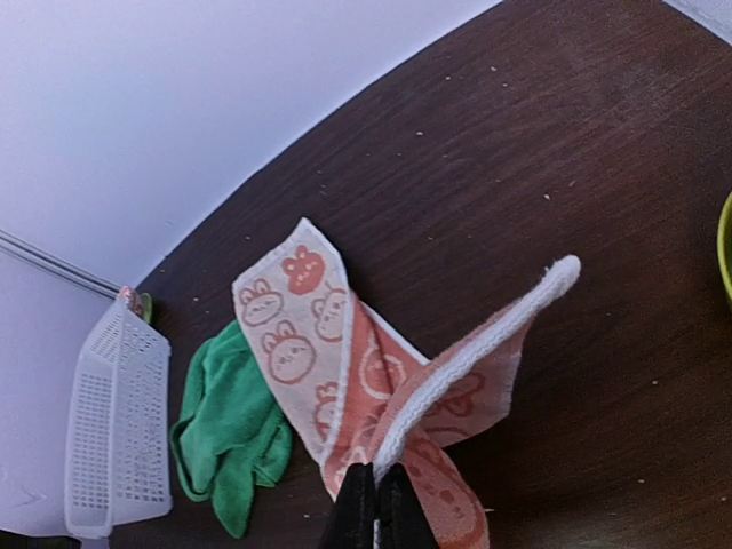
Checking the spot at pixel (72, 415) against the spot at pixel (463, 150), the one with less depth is the spot at pixel (463, 150).
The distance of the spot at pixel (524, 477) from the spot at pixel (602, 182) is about 21.9 cm.
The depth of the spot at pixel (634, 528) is 15.5 cm.
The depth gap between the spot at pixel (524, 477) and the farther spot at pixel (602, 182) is 4.4 cm.
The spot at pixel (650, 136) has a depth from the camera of 23.9 cm.
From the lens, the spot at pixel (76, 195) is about 58.8 cm away.
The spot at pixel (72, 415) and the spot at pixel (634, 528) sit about 78.0 cm from each other.
